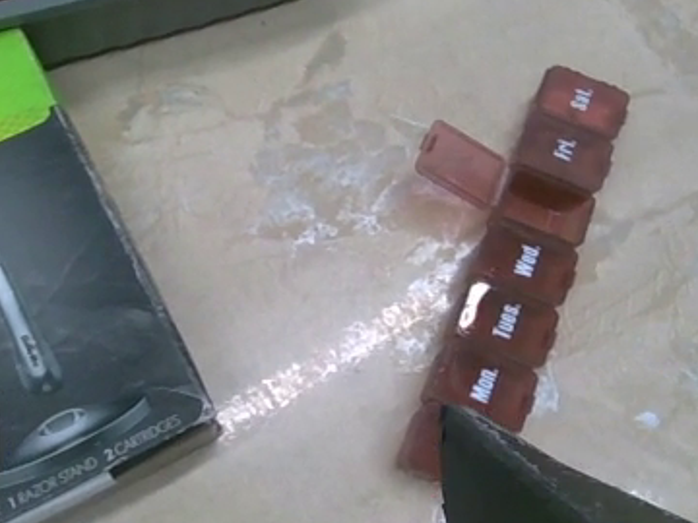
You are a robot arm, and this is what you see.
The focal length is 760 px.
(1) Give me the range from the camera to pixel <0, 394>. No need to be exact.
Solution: Roughly 10 inches from the viewpoint.
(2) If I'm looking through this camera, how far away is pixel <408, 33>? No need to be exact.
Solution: Approximately 15 inches.
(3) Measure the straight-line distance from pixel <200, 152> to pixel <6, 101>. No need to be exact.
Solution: They're about 4 inches apart.
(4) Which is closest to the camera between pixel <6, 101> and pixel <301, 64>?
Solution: The closer one is pixel <6, 101>.
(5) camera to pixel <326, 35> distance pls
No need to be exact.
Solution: Roughly 15 inches.
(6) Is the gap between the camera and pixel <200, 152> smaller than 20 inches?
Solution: yes
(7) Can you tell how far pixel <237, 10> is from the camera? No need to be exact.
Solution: It's 14 inches away.
